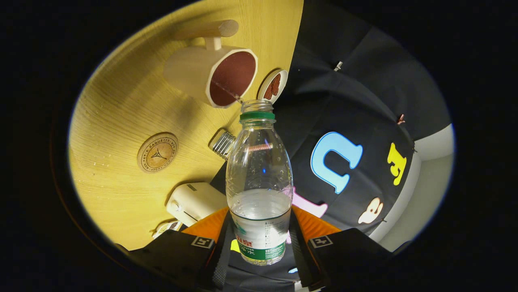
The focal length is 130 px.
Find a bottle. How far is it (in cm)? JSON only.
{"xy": [260, 179], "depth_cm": 9.9}
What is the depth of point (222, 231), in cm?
8.6
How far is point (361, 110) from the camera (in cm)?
69.1
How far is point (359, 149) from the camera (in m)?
0.643
